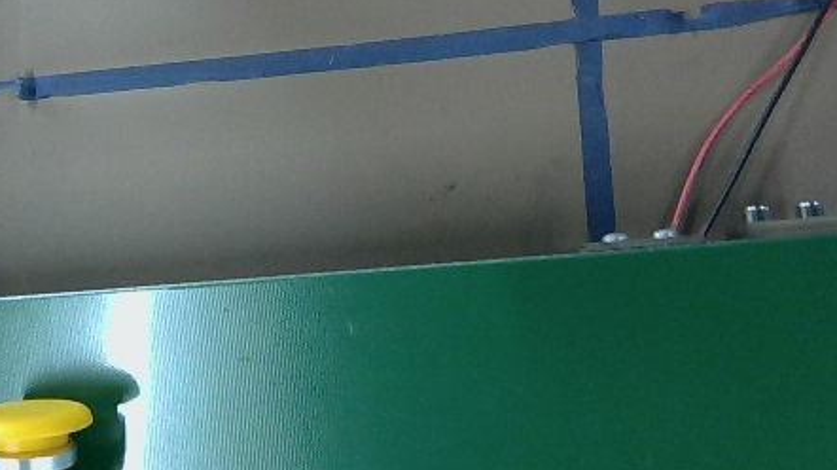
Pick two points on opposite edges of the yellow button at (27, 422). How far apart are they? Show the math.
Physical span ≈ 1.9 cm
Edges: (27, 400), (27, 455)
Span in the image = 455 - 400 = 55 px
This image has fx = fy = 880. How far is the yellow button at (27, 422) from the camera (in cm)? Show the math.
Distance = focal length * physical span / span in the image = 880 * 1.9 / 55 = 30.4 cm
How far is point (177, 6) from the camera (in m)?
0.375
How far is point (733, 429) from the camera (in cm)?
25.4
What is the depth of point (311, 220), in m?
0.355
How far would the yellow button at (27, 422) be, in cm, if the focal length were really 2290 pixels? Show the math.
Distance = focal length * physical span / span in the image = 2290 * 1.9 / 55 = 79.1 cm
